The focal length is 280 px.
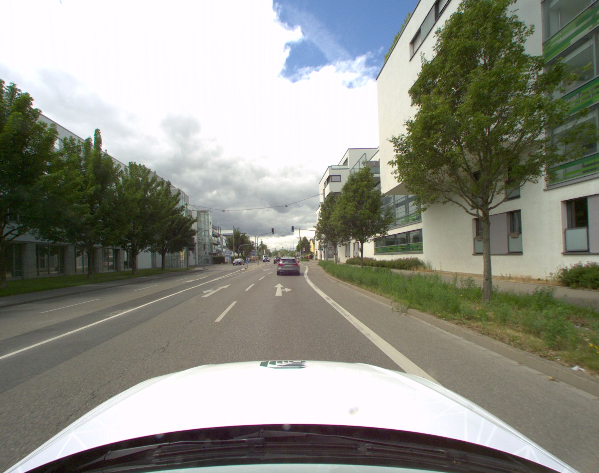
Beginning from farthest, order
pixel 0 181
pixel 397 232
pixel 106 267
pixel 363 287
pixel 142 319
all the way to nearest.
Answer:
pixel 106 267, pixel 397 232, pixel 0 181, pixel 363 287, pixel 142 319

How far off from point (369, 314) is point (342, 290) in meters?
5.19

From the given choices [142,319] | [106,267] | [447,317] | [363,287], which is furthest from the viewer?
[106,267]

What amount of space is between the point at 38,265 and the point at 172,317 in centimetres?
2734

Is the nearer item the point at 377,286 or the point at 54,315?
the point at 54,315

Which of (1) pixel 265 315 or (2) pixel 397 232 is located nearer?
(1) pixel 265 315

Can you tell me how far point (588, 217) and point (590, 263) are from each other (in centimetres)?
227

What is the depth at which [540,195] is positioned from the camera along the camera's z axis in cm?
1416

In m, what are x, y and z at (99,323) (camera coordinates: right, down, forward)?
(-4.99, 2.14, 6.47)

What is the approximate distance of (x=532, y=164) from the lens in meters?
8.22

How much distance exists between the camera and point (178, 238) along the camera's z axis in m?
33.4

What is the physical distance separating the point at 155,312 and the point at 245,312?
2688 mm

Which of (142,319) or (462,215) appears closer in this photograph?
(142,319)

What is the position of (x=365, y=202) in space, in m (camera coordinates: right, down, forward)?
(4.09, -2.11, 18.32)

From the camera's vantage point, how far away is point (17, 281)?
19.1 m

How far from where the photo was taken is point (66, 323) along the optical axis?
262 inches

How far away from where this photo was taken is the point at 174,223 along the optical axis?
3456cm

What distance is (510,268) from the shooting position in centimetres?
1574

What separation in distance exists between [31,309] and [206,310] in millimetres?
7564

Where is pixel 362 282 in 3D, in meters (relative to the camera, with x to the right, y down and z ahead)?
(2.94, 2.18, 13.36)

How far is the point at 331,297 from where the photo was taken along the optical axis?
33.7 feet

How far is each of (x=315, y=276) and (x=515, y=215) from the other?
12138mm

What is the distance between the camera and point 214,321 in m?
6.36
